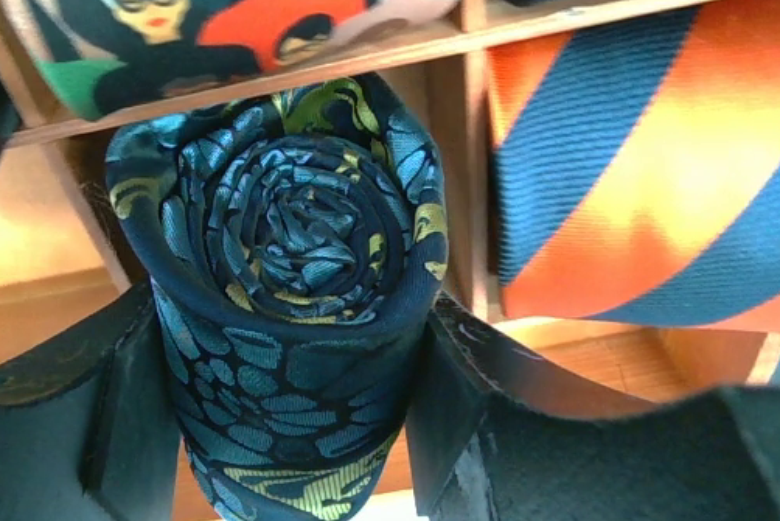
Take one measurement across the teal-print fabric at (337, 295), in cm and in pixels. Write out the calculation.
Actual size: about 4.7 cm
Edges: (165, 348), (445, 263)
Size in pixels = sqrt((445 - 165)^2 + (348 - 263)^2) = 293 px
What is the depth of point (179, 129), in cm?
11.7
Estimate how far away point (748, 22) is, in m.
0.108
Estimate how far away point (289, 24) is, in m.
0.088
